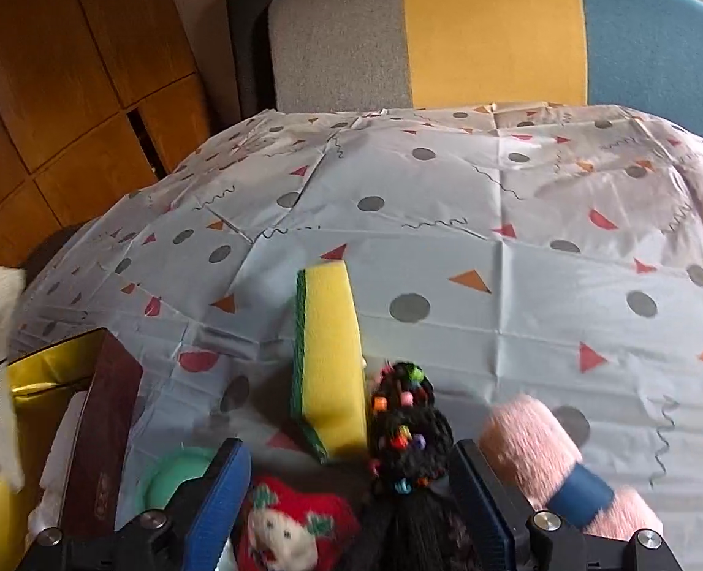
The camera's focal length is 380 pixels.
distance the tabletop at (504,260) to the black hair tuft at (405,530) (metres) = 0.237
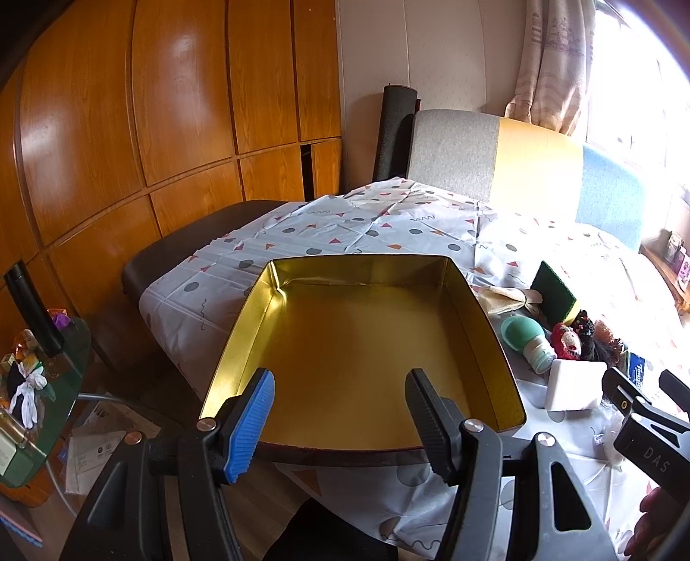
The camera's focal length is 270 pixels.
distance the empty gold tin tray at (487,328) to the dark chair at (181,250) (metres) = 0.676
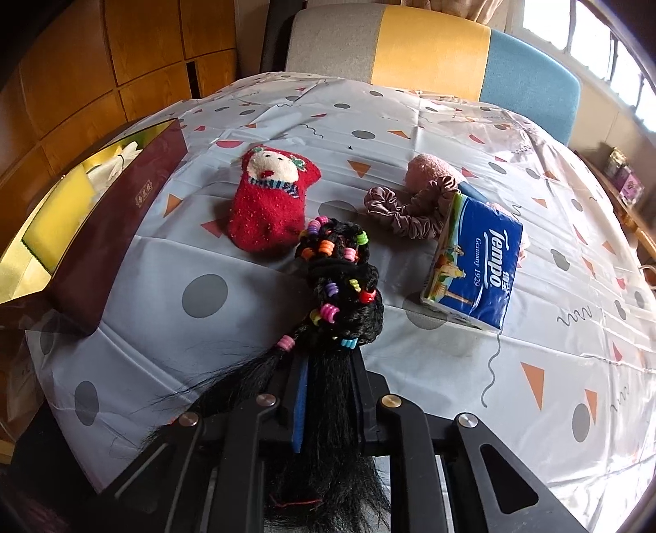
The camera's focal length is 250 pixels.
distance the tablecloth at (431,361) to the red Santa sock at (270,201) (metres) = 0.138
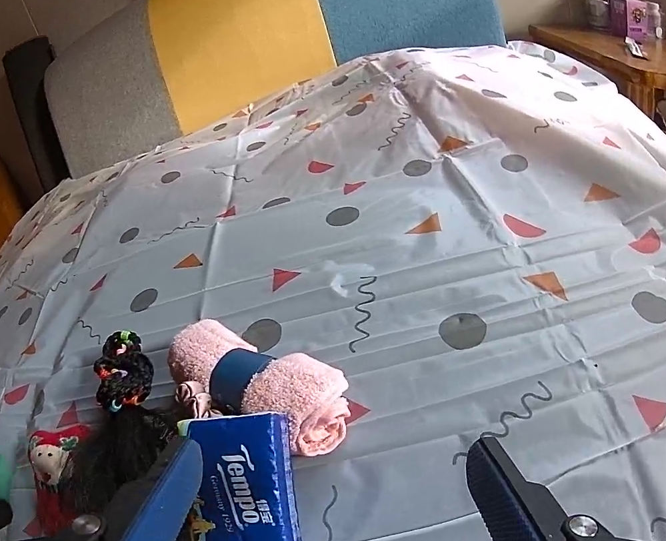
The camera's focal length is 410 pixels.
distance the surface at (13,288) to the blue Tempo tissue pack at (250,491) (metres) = 0.574
